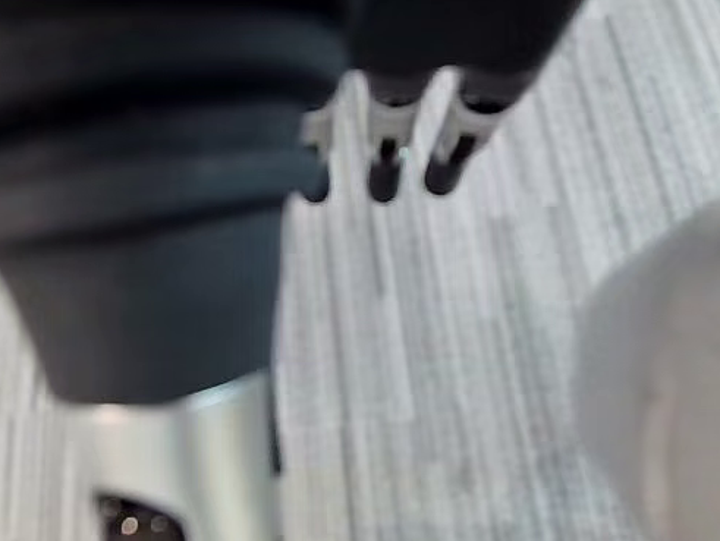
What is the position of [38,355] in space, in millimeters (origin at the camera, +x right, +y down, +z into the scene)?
(-45, 12, 57)

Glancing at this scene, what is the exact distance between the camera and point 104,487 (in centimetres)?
5.5

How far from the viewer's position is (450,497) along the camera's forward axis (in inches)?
20.43

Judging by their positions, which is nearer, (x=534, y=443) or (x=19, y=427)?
(x=534, y=443)

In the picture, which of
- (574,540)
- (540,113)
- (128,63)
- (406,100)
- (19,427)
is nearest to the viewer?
(128,63)

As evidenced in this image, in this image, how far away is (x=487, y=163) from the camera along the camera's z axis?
0.632 m

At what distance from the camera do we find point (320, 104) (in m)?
0.066

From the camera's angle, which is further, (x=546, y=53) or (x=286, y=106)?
(x=546, y=53)

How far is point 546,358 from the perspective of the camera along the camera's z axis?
1.754ft

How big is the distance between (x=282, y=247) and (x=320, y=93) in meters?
0.023

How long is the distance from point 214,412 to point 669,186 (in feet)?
2.066

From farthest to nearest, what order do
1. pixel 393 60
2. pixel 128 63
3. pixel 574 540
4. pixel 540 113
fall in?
pixel 540 113, pixel 574 540, pixel 393 60, pixel 128 63

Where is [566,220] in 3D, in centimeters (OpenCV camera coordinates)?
(25.1, -6.0, 57.6)

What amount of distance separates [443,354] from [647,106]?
39.1 cm

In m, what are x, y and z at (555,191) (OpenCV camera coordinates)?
(0.243, -0.099, 0.591)

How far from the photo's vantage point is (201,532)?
0.056 m

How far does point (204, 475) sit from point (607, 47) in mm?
736

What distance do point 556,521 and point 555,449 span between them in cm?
7.4

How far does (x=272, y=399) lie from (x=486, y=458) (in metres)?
0.520

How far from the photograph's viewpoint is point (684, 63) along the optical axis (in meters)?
0.590

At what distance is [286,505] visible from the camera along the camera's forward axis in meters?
0.577

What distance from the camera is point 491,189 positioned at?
0.618 metres
